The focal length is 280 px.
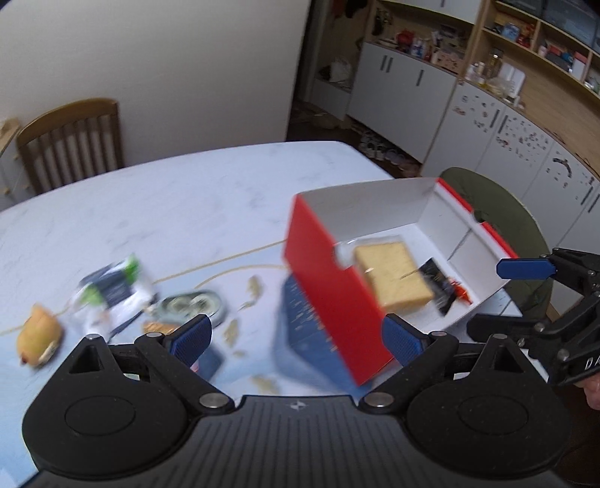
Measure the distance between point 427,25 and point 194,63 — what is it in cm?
214.5

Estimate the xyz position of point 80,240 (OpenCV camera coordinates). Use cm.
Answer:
(-34.0, -1.6, 34.4)

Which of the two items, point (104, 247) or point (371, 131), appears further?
point (371, 131)

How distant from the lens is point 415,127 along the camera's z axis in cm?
195.1

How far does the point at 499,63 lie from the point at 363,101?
132.3cm

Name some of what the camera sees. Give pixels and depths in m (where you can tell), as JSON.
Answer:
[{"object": "round tin", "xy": [195, 306], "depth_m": 0.302}, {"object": "green-and-white packet", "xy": [113, 289], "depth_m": 0.266}, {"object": "bun-like toy", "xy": [39, 334]}, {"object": "dark packet", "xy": [439, 285], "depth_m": 0.360}, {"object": "thin cord", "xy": [223, 259]}, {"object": "table", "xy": [169, 203], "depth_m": 0.429}]

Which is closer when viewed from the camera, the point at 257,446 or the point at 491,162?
the point at 257,446

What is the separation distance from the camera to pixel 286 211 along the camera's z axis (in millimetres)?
461

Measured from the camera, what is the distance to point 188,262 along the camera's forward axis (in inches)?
14.11

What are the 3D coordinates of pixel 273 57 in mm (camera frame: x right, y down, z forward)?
(-110, -879, 1063)

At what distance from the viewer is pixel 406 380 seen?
67mm

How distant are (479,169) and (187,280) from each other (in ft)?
6.57

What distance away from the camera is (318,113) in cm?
272.1

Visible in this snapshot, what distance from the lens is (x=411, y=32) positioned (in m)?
1.83

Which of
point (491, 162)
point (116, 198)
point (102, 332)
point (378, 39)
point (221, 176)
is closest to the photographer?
point (102, 332)

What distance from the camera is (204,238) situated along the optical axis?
392 mm

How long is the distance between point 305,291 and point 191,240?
17.8 centimetres

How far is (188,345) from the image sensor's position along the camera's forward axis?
0.11 metres
